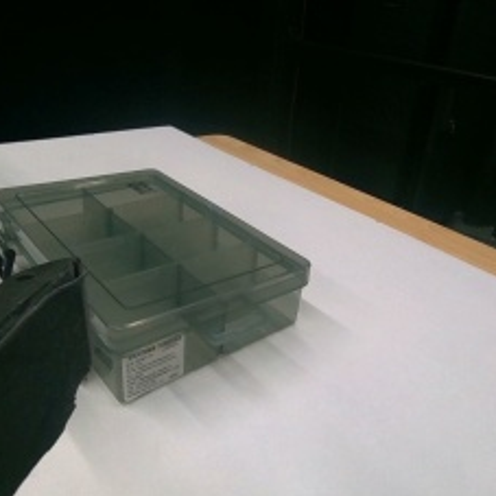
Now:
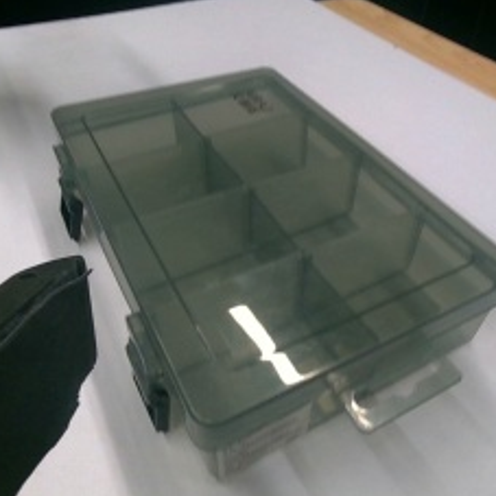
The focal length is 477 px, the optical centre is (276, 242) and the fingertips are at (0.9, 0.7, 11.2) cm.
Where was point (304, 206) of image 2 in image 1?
[180, 249]
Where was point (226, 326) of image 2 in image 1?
[130, 293]
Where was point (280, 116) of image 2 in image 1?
[163, 196]
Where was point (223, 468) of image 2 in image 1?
[126, 386]
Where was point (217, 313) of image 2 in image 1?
[125, 289]
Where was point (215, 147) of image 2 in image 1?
[116, 213]
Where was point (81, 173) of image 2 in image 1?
[23, 227]
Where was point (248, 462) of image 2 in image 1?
[143, 390]
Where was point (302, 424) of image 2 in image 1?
[179, 362]
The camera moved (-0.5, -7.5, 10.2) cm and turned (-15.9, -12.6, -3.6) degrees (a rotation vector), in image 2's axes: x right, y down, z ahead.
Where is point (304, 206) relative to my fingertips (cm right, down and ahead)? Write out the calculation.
Match in image 1: (180, 249)
Lens distortion: small
With the camera's turn undone = (180, 249) rotated by (15.9, 12.6, 3.6) degrees = (289, 112)
Parallax in y = 112 − 206 = -94 px
Pixels from centre = 112 − 242 = -130 px
Depth = (focal length × move down − pixels from centre × move ahead) ÷ parallax = (477 × (-7.5) − (-130) × 10.2) ÷ (-94) = (-3577.5 − (-1326)) ÷ (-94) = -2251.5 ÷ (-94) = 24.0 cm
Right of the camera = (x − centre x) × depth ÷ focal length = (304 − 276) × 24.0 ÷ 477 = 1.4 cm
Down from the camera = (y − centre y) × depth ÷ focal length = (206 − 242) × 24.0 ÷ 477 = -1.8 cm
From the fingertips = (right, down, depth) − fingertips = (1.4, -1.8, 24.0) − (0.9, 0.7, 11.2) = (0.5, -2.5, 12.8) cm
Between the fingers? no
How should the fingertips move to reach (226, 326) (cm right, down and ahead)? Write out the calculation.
Match in image 1: (130, 293)
Lens distortion: small
With the camera's turn undone = (130, 293) rotated by (15.9, 12.6, 3.6) degrees = (240, 154)
Parallax in y = 154 − 326 = -172 px
Pixels from centre = 154 − 242 = -88 px
Depth = (focal length × move down − pixels from centre × move ahead) ÷ parallax = (477 × (-7.5) − (-88) × 10.2) ÷ (-172) = (-3577.5 − (-897.6)) ÷ (-172) = -2679.9 ÷ (-172) = 15.6 cm
Right of the camera = (x − centre x) × depth ÷ focal length = (226 − 276) × 15.6 ÷ 477 = -1.6 cm
Down from the camera = (y − centre y) × depth ÷ focal length = (326 − 242) × 15.6 ÷ 477 = 2.7 cm
From the fingertips = (right, down, depth) − fingertips = (-1.6, 2.7, 15.6) − (0.9, 0.7, 11.2) = (-2.5, 2.0, 4.4) cm
Between the fingers? no
